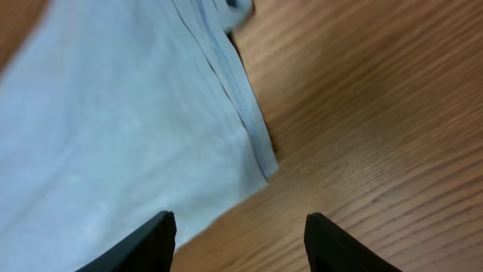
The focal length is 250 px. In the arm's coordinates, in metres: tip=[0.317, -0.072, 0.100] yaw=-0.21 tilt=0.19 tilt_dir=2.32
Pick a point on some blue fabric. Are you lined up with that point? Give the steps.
Blue fabric: pixel (134, 140)
Spot straight below the gripper: (261, 136)
Error right in the picture: about -0.115 m
Error up in the picture: about -0.012 m
Picture right, in the arm's axes = (cos(yaw), sin(yaw)) = (cos(-0.21), sin(-0.21)) = (0.978, -0.208)
Picture up, in the arm's axes = (-sin(yaw), cos(yaw)) = (0.208, 0.978)
Move = error right * picture right + error up * picture up = -0.115 * (0.978, -0.208) + (-0.012) * (0.208, 0.978) = (-0.115, 0.012) m
Goal = tip + move = (0.317, -0.072) + (-0.115, 0.012) = (0.202, -0.060) m
Distance to move = sqrt((-0.115)^2 + 0.012^2) = 0.116 m
Lined up (within 0.02 m)? 0.116 >= 0.02, so no
